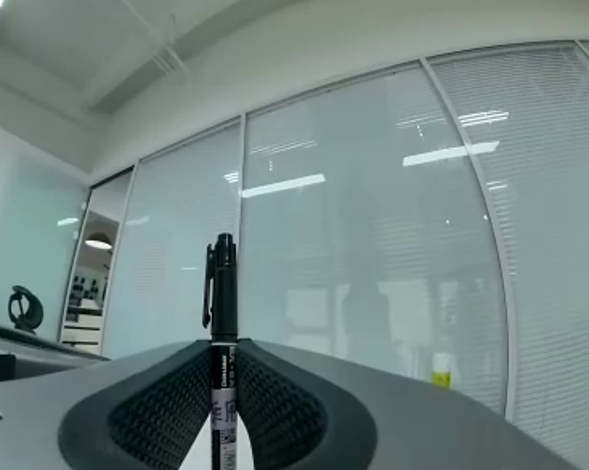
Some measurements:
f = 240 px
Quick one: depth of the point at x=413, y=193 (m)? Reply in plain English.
I'd say 0.98 m.

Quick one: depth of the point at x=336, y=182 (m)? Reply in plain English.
I'd say 1.11 m.

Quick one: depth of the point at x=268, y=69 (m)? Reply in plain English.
I'd say 1.49 m.

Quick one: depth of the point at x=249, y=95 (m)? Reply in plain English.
I'd say 1.48 m.

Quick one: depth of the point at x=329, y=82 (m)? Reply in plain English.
I'd say 1.27 m.

